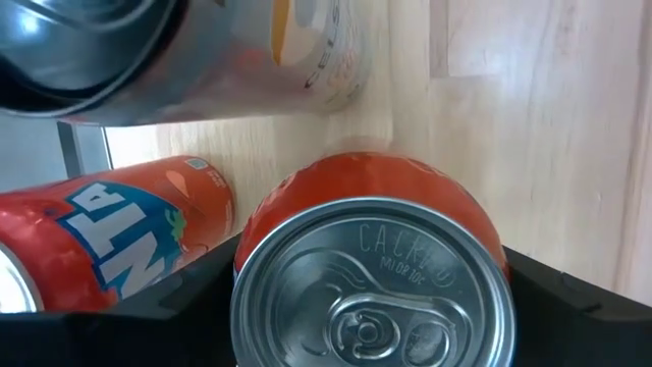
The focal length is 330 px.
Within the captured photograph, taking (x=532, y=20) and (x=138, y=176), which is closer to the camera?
(x=138, y=176)

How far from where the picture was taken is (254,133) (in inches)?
8.07

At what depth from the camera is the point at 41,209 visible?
0.113m

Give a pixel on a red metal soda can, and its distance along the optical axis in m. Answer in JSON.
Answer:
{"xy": [372, 275], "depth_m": 0.072}

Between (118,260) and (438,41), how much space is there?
21.1 cm

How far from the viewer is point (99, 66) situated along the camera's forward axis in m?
0.042

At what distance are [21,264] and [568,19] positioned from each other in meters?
0.282

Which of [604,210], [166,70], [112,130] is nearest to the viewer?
[166,70]

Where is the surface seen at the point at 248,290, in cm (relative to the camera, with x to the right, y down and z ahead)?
(-1.8, 2.3, 7.4)

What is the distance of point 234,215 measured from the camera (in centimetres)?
21.5

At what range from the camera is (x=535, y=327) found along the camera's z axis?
70 millimetres

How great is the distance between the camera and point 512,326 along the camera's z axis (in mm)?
71

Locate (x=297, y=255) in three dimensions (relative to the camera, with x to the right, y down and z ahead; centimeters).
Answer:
(-0.7, 1.5, 7.3)

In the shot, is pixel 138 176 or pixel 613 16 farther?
pixel 613 16

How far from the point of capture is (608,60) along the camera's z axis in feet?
0.632

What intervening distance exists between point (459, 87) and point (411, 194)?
0.170 metres

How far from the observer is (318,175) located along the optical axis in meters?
0.081

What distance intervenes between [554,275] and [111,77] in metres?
0.090
